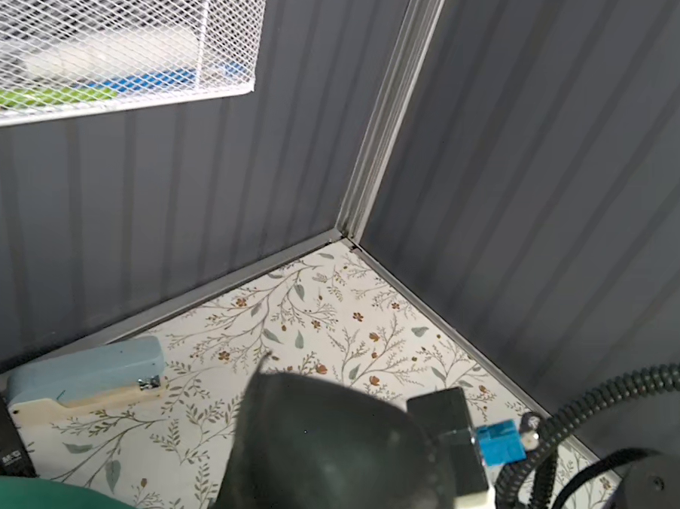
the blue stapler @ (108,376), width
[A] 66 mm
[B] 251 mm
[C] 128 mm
[A]
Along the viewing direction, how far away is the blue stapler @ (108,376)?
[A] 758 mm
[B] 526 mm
[B]
